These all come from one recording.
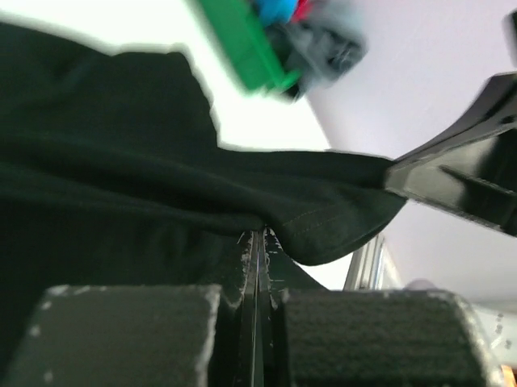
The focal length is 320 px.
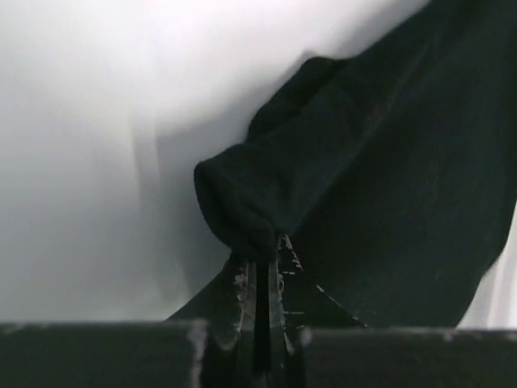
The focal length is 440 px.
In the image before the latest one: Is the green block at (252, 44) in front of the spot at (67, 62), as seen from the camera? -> nope
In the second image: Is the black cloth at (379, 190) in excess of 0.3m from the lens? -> nope
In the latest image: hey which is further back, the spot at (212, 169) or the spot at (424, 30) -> the spot at (424, 30)
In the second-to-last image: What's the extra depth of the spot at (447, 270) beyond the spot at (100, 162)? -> 0.526m
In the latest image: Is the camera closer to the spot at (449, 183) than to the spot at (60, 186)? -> nope
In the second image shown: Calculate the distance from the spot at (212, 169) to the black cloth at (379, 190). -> 0.107m
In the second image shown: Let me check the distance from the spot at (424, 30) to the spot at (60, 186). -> 0.183m
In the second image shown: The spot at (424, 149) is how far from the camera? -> 0.238m
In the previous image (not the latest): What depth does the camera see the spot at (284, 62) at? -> 0.442m
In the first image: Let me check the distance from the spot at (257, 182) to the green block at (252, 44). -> 0.282m
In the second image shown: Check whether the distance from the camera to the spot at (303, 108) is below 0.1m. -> nope
